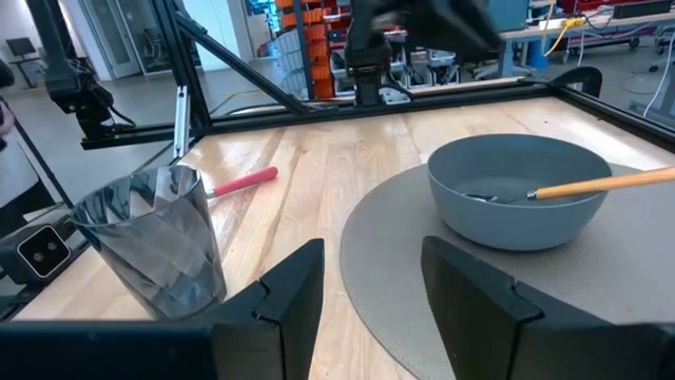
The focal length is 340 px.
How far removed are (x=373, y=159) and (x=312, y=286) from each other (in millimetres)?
450

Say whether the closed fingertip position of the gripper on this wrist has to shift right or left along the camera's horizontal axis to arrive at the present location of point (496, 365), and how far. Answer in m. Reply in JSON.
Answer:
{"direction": "right", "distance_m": 0.020}

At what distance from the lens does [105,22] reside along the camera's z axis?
14.988 feet

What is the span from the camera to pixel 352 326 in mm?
263

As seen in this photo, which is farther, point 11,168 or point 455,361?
point 11,168

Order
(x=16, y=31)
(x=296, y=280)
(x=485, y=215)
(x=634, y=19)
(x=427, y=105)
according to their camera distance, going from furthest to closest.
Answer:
1. (x=16, y=31)
2. (x=634, y=19)
3. (x=427, y=105)
4. (x=485, y=215)
5. (x=296, y=280)

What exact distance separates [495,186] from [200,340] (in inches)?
16.44

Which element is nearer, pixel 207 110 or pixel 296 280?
pixel 296 280

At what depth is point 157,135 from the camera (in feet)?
2.423

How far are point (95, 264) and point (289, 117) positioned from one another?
1.471ft

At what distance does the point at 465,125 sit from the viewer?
59.8 cm

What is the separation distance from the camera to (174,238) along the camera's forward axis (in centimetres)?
24.8

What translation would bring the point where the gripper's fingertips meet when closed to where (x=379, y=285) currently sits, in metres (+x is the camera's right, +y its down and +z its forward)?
(0.025, 0.062, 0.186)

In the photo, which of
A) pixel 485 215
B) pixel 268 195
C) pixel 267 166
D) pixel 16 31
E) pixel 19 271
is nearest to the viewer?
pixel 485 215

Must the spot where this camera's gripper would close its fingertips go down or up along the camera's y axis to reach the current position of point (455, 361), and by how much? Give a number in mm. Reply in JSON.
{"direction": "down", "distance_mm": 23}

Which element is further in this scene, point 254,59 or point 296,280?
point 254,59

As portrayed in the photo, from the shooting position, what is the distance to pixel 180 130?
0.664 m

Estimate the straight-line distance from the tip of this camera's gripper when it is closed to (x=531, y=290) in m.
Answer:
0.049

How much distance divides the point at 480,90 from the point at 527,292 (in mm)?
738

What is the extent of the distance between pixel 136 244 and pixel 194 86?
1.808 ft

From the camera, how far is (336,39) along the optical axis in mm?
2572

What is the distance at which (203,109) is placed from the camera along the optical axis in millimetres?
722

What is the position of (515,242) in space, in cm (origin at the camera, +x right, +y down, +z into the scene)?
(15.2, 4.3, 29.2)

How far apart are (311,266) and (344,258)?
0.257 m

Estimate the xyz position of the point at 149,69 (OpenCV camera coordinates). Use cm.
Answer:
(-277.2, -179.7, 495.5)

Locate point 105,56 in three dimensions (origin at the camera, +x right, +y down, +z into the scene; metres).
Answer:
(-3.231, -1.881, 4.691)

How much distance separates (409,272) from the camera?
0.305 m
